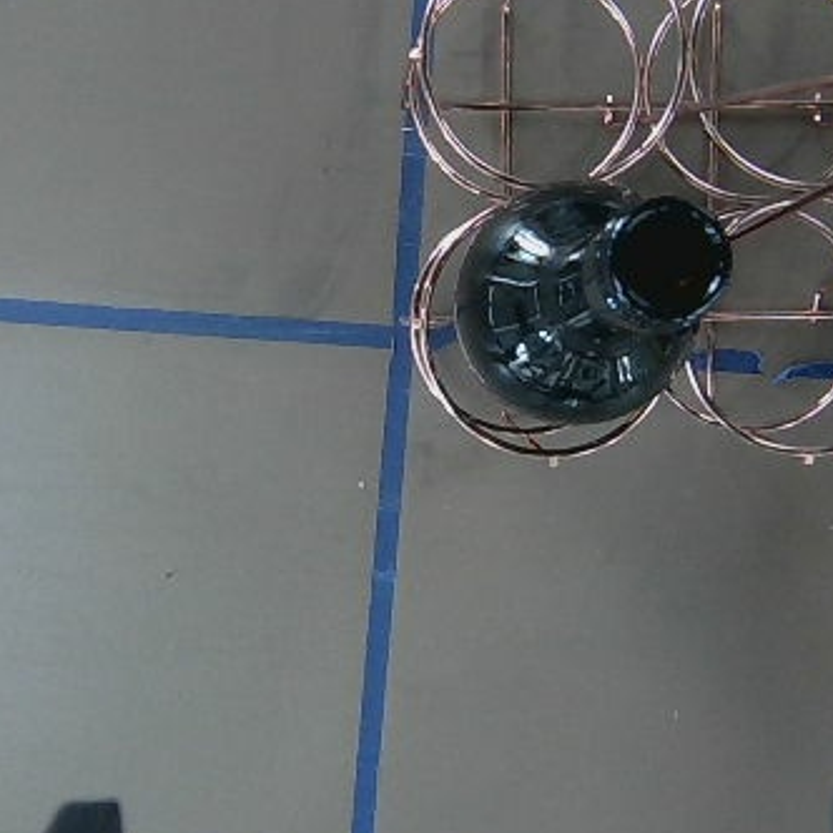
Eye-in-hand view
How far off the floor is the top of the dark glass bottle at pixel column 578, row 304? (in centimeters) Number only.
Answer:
25.2
